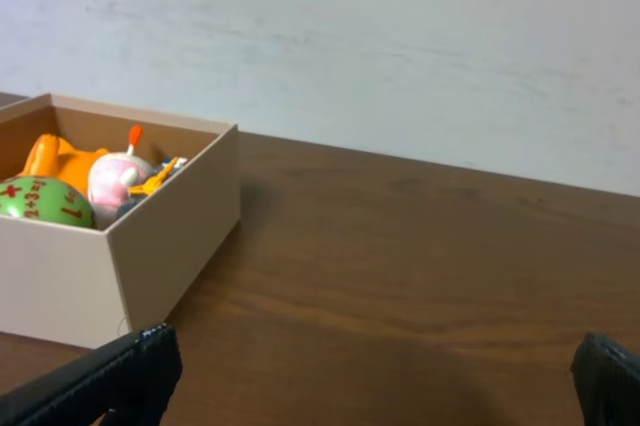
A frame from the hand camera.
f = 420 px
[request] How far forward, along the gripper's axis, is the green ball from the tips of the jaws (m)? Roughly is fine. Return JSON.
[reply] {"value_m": 0.17}
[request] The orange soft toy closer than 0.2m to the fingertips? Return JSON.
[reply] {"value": false}
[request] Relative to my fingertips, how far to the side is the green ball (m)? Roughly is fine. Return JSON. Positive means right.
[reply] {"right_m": -0.21}
